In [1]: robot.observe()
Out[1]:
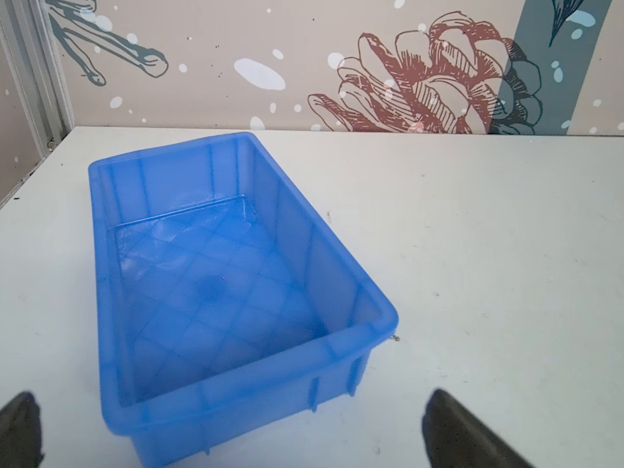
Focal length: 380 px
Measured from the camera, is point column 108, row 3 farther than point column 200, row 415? yes
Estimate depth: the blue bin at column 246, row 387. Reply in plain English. It's about 16.1 centimetres away.
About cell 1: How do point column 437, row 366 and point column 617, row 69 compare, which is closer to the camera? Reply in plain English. Point column 437, row 366.
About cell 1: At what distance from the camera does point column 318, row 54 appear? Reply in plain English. Looks like 44.4 centimetres.
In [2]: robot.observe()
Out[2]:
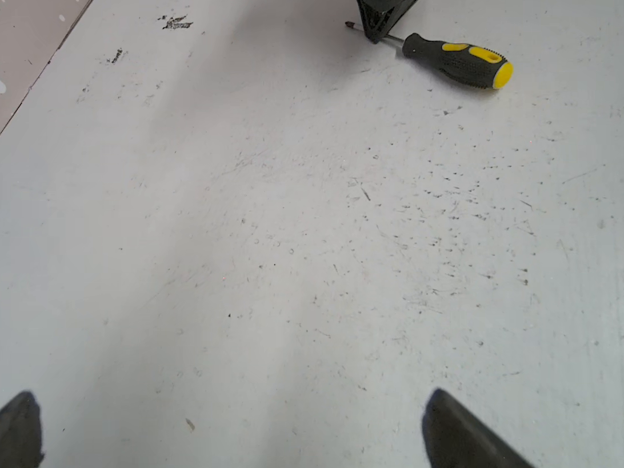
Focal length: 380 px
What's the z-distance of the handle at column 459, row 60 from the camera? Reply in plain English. About 31.0 centimetres.
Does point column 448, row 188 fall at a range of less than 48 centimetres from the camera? yes
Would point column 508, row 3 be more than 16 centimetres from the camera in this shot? yes
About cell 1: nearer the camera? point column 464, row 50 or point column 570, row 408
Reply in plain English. Looks like point column 570, row 408.
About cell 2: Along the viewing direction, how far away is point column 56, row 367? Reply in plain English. Close to 28.4 centimetres.
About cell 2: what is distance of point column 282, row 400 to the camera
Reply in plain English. Maybe 24.9 centimetres.
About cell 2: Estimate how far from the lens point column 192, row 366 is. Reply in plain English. Close to 26.7 centimetres.
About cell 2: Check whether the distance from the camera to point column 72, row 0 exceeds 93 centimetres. no
